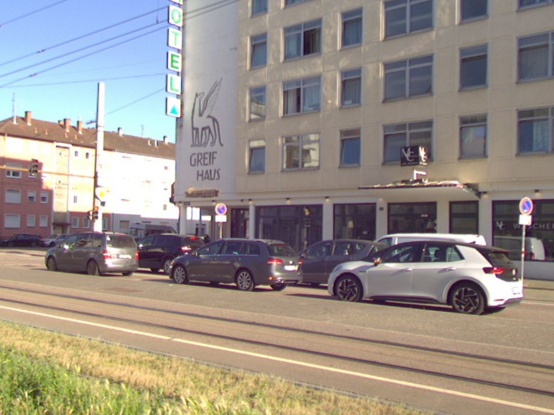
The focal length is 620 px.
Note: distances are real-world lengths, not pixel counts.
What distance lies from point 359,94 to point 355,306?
1977cm

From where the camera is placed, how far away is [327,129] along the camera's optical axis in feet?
99.9

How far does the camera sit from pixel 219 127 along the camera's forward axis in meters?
35.2

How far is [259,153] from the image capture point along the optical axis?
111 ft

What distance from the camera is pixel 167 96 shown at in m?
36.2

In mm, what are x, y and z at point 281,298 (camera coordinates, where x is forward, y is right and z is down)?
(13095, 68, 1873)

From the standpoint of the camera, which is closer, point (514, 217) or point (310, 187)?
point (514, 217)

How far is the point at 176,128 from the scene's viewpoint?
37.4 meters

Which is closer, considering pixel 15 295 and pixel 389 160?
pixel 15 295

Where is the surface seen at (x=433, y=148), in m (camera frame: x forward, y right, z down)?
(27.21, 6.59, -2.45)

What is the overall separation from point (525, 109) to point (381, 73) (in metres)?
6.18

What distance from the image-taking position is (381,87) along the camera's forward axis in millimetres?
28851

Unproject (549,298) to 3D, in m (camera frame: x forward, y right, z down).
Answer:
(17.01, 7.04, 2.33)

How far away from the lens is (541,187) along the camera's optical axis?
25104mm

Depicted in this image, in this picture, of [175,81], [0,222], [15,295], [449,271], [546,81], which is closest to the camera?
[15,295]

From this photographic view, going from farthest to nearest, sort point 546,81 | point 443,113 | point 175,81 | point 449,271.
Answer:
point 175,81
point 443,113
point 546,81
point 449,271

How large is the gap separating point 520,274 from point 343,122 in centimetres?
1729

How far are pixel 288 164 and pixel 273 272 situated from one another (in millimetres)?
15486

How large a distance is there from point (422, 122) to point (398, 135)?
163cm

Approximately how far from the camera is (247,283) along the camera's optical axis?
1727 cm

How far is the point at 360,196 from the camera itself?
29796mm

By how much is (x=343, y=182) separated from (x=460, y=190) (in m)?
5.54

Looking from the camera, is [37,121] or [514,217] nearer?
[514,217]
